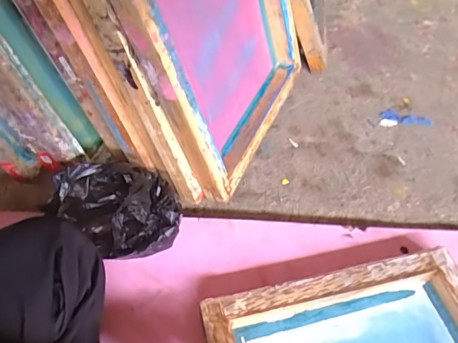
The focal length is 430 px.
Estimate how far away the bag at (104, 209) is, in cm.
68.0
